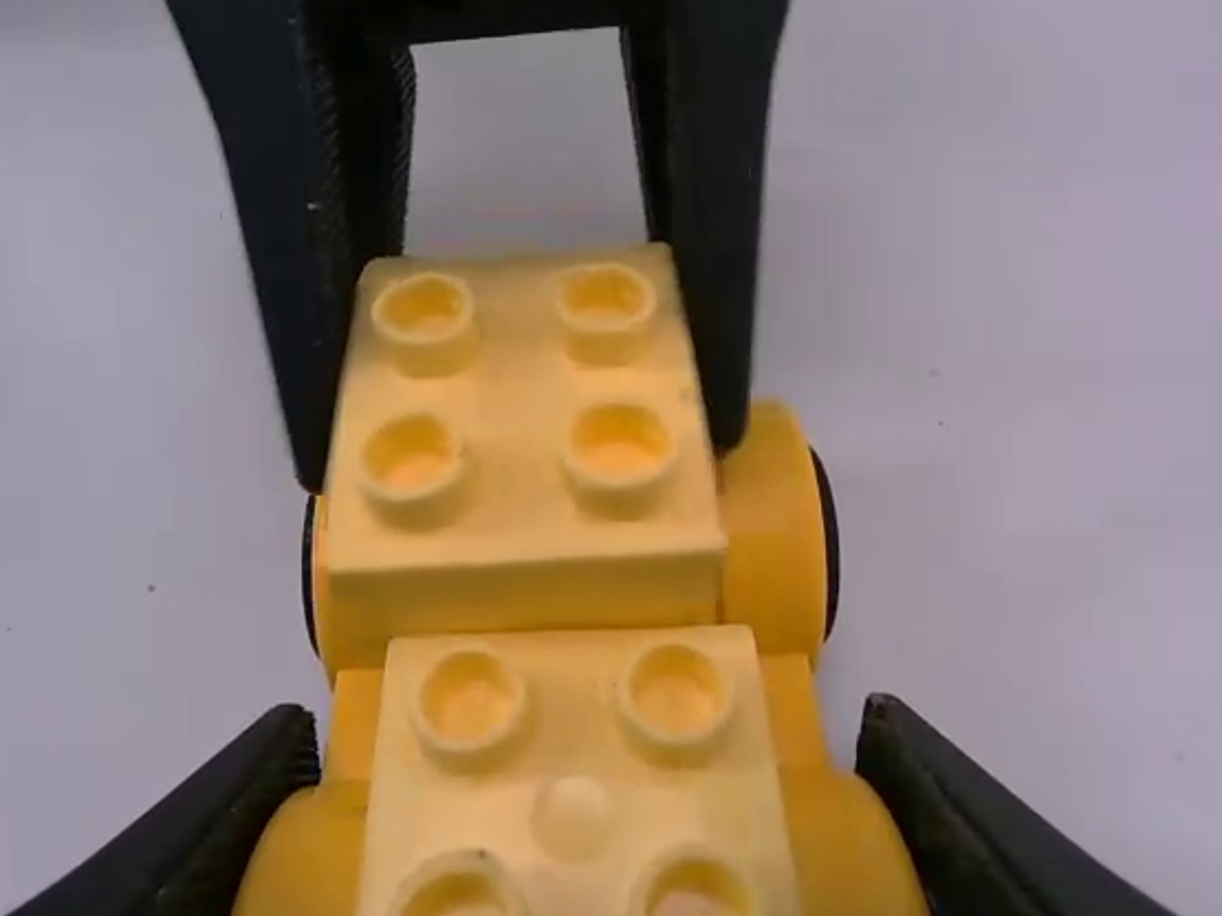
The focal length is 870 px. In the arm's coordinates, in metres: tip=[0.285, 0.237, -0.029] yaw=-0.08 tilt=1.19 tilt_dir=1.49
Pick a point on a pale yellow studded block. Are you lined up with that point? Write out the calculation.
Pale yellow studded block: at (542, 415)
Where the gripper would land if it went straight down: (583, 751)
Offset right in the image ≈ -0.003 m
Offset up in the image ≈ 0.018 m
Image right, in the arm's axes = (cos(yaw), sin(yaw)) = (cos(-0.08), sin(-0.08)) = (0.997, -0.080)
Image up, in the arm's axes = (-sin(yaw), cos(yaw)) = (0.080, 0.997)
Move = offset right × image right + offset up × image up = -0.003 × (0.997, -0.080) + 0.018 × (0.080, 0.997) = (-0.002, 0.018) m
Goal = tip + move = (0.285, 0.237) + (-0.002, 0.018) = (0.283, 0.255) m
Length of the move = √((-0.002)² + 0.018²) = 0.018 m
Lined up (within 0.02 m)? 0.018 < 0.02, so yes
